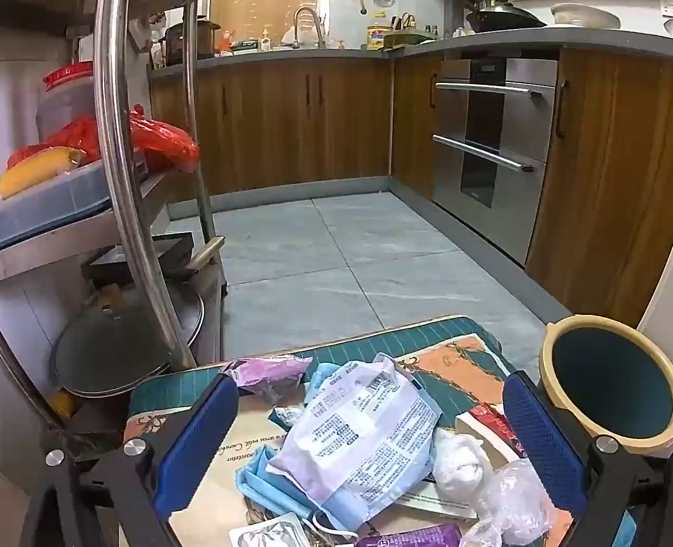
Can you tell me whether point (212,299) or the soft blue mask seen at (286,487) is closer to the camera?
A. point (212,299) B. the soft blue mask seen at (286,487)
B. the soft blue mask seen at (286,487)
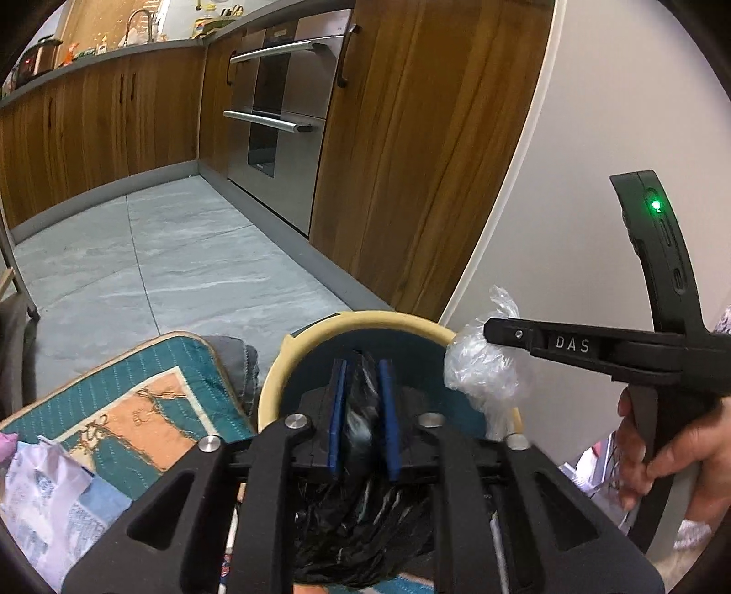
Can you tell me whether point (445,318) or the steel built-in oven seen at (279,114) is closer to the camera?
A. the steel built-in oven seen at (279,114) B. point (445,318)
B. point (445,318)
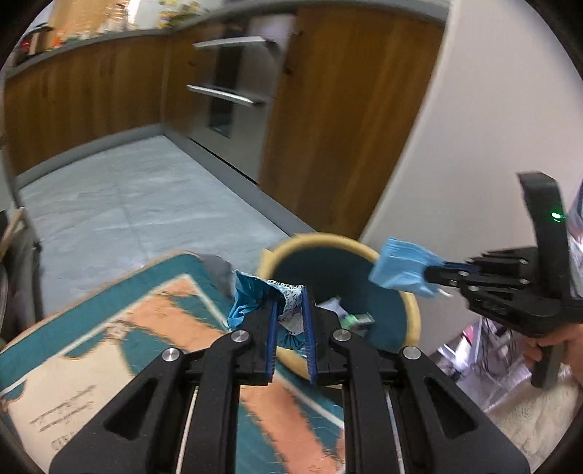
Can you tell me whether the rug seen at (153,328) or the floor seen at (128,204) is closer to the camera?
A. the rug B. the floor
A. the rug
